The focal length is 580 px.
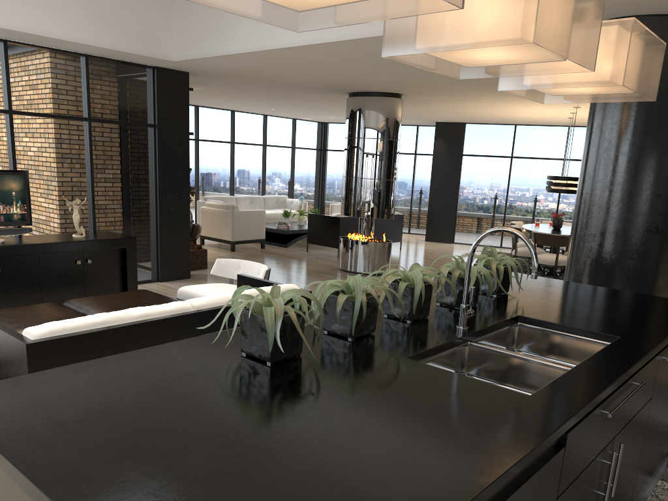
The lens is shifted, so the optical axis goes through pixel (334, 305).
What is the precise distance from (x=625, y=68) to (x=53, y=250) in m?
5.48

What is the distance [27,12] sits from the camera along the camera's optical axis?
5466 millimetres

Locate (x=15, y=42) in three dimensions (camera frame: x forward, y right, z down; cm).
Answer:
(597, -330, -273)

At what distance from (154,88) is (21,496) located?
703 centimetres

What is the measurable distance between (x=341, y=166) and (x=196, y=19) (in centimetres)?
926

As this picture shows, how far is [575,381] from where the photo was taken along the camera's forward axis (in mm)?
1763

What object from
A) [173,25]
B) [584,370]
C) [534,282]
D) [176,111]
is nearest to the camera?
[584,370]

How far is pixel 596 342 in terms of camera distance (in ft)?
7.71

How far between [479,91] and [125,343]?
6.35m

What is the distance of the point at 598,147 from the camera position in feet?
13.4

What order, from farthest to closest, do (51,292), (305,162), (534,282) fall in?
(305,162)
(51,292)
(534,282)

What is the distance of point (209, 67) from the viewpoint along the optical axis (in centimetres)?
701

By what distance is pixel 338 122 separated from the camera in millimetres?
15139

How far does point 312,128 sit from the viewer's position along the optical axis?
15046 millimetres

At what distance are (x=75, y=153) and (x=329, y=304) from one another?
578cm

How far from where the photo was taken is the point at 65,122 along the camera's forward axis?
655 centimetres

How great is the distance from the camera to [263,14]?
1577mm

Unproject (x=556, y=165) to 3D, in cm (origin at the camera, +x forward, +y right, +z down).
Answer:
(1258, 487, -306)

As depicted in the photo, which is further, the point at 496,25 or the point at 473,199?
the point at 473,199

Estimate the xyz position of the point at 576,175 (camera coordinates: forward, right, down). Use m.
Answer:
(12.48, 5.27, -2.81)

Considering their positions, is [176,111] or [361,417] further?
[176,111]

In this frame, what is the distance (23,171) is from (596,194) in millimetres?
5368
